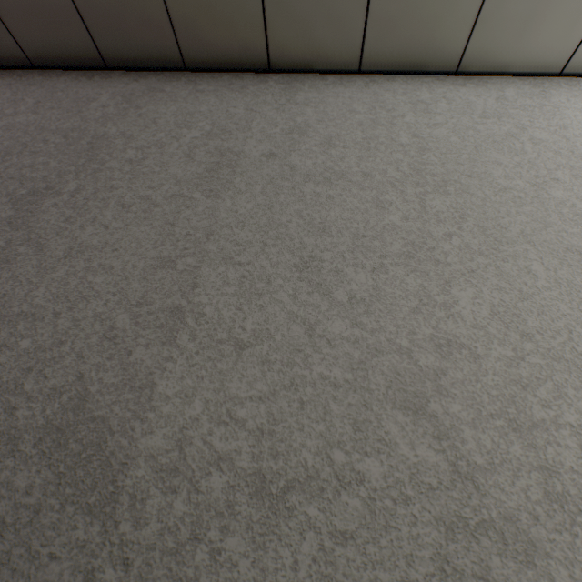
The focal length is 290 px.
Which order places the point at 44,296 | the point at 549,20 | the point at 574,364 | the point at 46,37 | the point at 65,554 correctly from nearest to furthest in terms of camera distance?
the point at 65,554
the point at 574,364
the point at 44,296
the point at 549,20
the point at 46,37

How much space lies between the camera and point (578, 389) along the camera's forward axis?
762 millimetres

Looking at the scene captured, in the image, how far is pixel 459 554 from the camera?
62 centimetres

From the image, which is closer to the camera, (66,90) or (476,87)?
(476,87)

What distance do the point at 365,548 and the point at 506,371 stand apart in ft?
1.87

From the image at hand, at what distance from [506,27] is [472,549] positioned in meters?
2.02

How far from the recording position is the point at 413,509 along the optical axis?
2.15 ft

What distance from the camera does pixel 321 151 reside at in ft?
4.25

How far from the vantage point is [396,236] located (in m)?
1.04

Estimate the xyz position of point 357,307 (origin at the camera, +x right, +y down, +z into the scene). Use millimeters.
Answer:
(209, 53, 911)

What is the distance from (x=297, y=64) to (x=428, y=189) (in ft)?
3.58

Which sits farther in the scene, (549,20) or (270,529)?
(549,20)

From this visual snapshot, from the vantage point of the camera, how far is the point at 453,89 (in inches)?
58.5

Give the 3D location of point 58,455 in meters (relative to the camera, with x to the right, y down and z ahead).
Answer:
(-0.60, 0.42, 0.75)

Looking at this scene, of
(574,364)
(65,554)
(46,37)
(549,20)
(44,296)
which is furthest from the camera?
(46,37)

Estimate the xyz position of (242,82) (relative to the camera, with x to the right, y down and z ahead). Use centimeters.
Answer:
(-27, -117, 163)

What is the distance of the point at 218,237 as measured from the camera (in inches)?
42.5

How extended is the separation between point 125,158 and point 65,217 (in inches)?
15.2

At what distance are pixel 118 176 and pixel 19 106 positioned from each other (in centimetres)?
98

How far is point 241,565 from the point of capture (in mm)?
625

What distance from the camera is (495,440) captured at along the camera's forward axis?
715 mm

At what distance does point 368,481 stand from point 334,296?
1.64 feet
